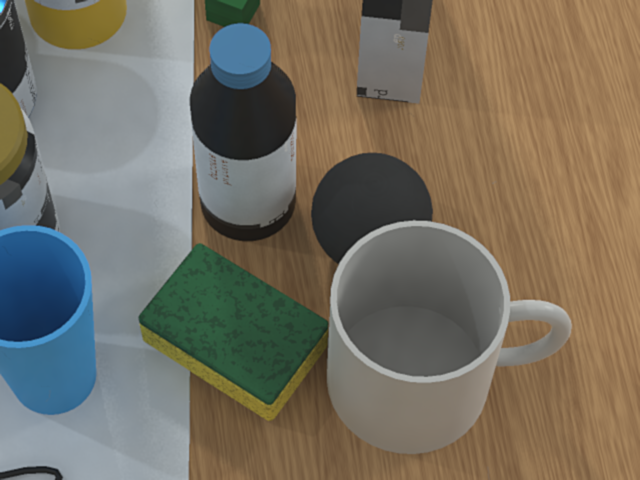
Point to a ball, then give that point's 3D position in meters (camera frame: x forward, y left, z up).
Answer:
(366, 200), at (0.823, -0.025, 0.021)

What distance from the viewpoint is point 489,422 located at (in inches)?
32.86

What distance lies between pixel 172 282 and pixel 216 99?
0.11 metres

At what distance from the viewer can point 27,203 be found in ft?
2.62

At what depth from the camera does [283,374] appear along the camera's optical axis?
0.81 metres

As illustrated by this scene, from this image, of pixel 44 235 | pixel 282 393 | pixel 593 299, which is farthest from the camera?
pixel 593 299

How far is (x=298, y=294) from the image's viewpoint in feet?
2.85

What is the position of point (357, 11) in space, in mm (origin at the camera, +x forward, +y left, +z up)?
(961, -23, 141)

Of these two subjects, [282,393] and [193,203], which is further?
[193,203]

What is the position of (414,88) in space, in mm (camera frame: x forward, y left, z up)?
(915, -55, 89)

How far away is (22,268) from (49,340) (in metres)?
0.07

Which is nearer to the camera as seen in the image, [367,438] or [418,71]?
[367,438]

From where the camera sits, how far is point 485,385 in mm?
790

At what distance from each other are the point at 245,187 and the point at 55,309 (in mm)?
119

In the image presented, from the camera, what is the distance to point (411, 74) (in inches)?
35.54

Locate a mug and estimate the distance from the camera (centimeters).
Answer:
(423,329), 85.5 centimeters

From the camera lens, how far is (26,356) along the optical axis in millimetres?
741

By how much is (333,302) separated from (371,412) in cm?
6.7

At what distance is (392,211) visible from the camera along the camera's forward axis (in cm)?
82.4
